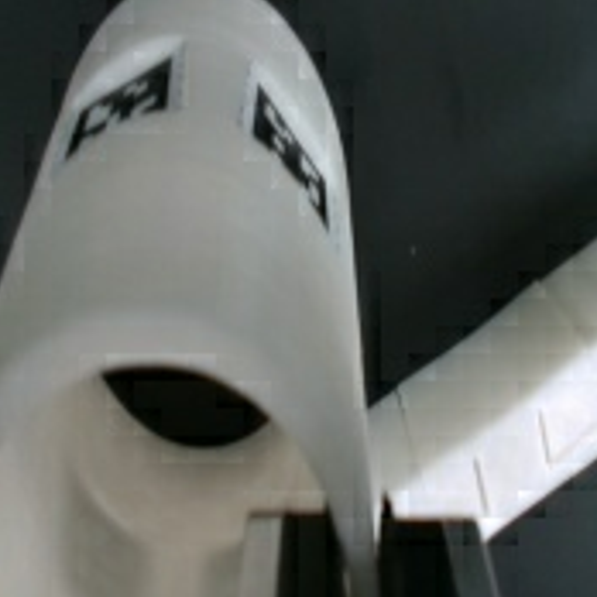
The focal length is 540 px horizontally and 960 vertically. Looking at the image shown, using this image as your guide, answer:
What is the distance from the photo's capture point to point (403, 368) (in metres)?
0.180

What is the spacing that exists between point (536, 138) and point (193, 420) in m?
0.116

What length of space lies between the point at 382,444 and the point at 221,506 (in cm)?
5.6

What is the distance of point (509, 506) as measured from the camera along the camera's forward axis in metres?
0.157

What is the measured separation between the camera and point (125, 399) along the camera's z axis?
157 mm

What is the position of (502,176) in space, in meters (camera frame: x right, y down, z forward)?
(0.065, -0.022, 0.168)

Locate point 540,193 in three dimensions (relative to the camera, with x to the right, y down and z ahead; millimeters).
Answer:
(78, -19, 170)

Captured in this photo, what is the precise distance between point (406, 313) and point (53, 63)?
0.112 meters

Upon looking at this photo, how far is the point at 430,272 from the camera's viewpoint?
17.3 cm

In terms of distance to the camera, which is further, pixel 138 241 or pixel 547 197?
pixel 547 197

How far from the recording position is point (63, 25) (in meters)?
0.152

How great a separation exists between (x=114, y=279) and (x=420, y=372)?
0.128m

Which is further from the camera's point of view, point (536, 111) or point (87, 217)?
point (536, 111)

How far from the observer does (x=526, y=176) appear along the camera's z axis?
0.551ft

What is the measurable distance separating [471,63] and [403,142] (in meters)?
0.024

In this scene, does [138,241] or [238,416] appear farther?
[238,416]

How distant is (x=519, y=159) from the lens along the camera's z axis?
0.167 m

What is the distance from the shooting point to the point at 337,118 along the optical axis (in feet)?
0.526

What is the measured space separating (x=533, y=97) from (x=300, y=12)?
74mm

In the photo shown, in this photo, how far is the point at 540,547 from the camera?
0.199m

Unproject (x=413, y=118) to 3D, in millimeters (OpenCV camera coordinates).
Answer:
(35, -31, 162)
